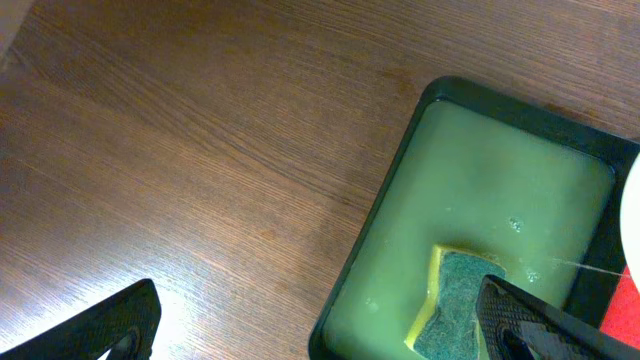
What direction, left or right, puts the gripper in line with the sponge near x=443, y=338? Right.
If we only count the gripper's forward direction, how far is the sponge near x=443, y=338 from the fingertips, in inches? 4.2 inches.
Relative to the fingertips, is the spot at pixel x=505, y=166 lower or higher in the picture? Higher.
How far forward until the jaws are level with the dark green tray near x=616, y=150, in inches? 6.9 inches.
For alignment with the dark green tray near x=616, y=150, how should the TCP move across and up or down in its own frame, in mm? 241 millimeters to the right, 21 millimeters down.
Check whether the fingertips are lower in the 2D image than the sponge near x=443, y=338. No.
